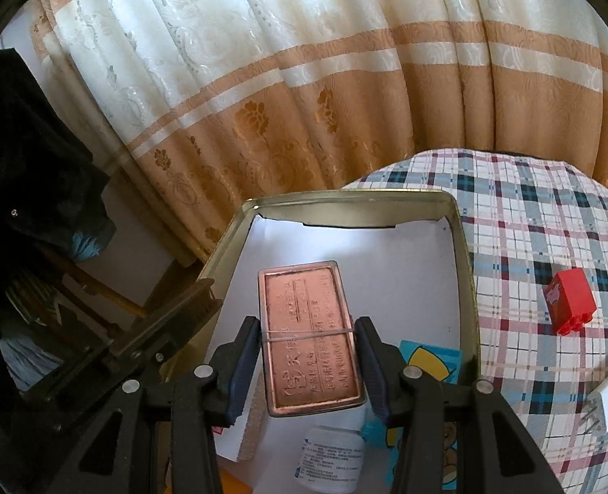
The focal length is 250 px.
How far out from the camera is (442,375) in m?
0.106

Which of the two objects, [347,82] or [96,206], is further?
[96,206]

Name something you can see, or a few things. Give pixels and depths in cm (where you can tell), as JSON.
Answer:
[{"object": "white bottle", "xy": [330, 458], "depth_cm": 9.2}, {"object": "open gold box", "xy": [466, 262], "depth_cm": 13.8}, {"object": "red block", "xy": [571, 301]}, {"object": "checked cloth", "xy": [530, 229]}, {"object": "flat copper tin", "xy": [309, 338], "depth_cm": 10.6}, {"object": "blue block", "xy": [427, 365]}]

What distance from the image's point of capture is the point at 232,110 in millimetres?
442

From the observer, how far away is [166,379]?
5.76 inches

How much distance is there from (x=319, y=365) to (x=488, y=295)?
15.2cm

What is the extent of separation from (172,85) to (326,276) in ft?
1.929

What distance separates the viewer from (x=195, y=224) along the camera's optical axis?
87.6 centimetres

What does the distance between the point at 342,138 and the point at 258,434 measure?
43.1 centimetres

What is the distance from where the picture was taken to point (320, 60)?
1.081ft

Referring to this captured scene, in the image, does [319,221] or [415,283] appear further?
[319,221]

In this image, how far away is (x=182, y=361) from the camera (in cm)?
16.6

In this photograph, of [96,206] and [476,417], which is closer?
[476,417]

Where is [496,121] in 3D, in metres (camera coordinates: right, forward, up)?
(0.273, 0.249, 0.183)

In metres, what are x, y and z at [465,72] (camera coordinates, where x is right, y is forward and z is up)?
(0.215, 0.227, 0.237)

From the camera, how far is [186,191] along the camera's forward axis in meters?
0.759

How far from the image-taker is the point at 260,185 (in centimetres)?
57.2

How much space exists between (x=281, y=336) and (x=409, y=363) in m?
0.072
